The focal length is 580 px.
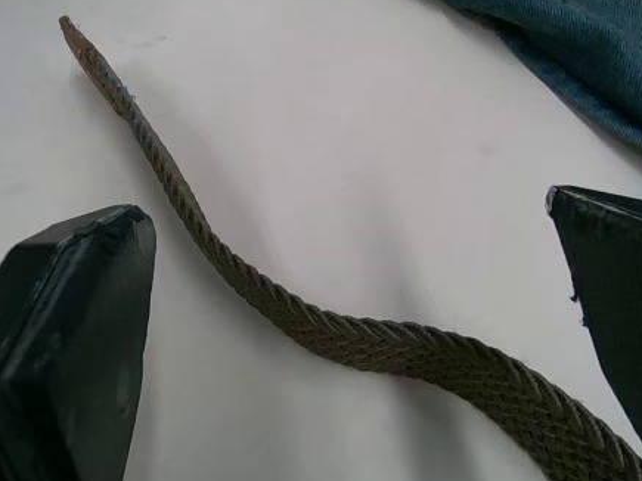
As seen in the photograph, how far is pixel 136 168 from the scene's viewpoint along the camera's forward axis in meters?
0.19

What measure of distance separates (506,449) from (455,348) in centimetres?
2.5

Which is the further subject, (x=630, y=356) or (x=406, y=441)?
(x=406, y=441)

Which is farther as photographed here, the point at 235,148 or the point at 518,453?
the point at 235,148

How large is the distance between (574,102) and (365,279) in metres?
0.12

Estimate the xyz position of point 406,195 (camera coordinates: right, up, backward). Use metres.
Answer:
(0.026, 0.014, -0.180)

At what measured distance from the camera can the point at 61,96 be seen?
210mm

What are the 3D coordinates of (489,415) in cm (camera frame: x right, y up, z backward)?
(3.9, -4.1, -13.9)

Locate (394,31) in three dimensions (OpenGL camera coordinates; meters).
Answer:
(0.030, 0.086, -0.232)

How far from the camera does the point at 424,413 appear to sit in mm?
142

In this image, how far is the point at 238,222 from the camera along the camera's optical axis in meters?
0.17

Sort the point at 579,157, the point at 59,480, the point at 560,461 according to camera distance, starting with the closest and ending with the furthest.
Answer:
the point at 59,480
the point at 560,461
the point at 579,157

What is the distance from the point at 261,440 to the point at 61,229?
0.255ft

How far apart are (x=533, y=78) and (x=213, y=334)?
150 millimetres

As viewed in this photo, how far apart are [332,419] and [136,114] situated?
0.382 ft

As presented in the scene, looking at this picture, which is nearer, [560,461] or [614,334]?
[614,334]

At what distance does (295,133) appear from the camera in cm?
19.7

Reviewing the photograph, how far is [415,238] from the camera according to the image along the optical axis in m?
0.17

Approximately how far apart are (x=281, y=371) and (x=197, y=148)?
0.09 m

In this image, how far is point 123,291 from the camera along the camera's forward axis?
8.1 centimetres

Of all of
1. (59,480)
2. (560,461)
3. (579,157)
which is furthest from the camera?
(579,157)

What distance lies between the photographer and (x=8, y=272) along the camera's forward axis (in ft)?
0.22

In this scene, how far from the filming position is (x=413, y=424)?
0.14m
